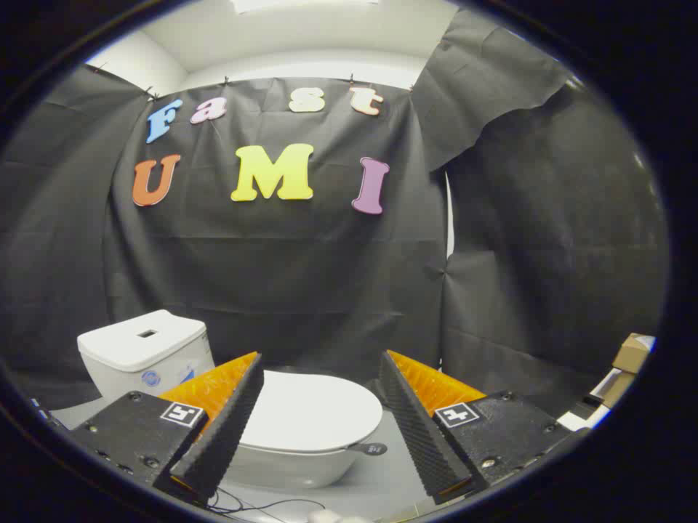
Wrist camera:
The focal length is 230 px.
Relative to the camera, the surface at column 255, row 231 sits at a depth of 1008mm.
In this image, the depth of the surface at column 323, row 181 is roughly 1027mm.
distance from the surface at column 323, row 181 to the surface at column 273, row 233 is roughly 361mm
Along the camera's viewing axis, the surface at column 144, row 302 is 920mm out.
